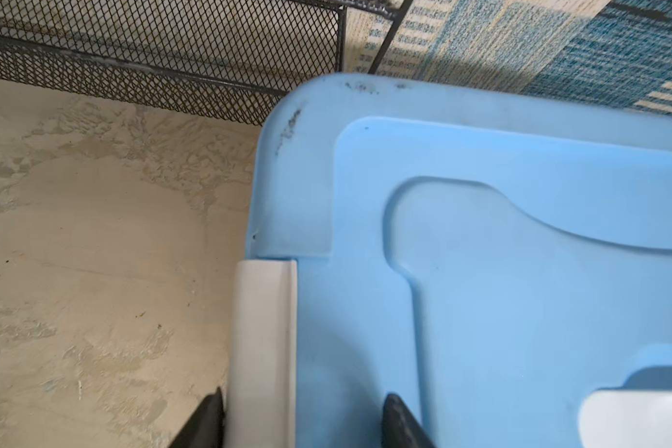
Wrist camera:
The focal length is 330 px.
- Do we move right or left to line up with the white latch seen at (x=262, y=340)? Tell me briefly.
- The white latch seen at (x=262, y=340)? left.
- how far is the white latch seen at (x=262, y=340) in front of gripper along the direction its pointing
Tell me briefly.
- Approximately 0.6 centimeters.
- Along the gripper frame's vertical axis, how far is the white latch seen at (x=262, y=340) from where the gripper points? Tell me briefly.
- Around 2.1 centimeters up, I think.
